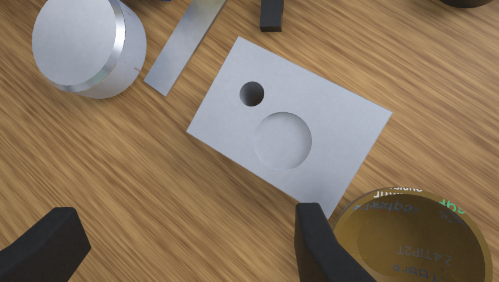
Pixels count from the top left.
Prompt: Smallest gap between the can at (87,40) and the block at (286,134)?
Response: roughly 9 cm

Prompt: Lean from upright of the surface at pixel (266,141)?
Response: roughly 90 degrees

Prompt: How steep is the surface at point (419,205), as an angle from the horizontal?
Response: roughly 48 degrees

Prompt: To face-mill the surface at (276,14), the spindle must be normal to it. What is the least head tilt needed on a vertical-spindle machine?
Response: roughly 0 degrees

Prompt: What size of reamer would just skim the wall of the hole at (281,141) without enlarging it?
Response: roughly 3 cm

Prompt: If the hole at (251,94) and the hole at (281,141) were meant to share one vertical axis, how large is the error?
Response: roughly 3 cm

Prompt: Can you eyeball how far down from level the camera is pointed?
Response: roughly 77 degrees

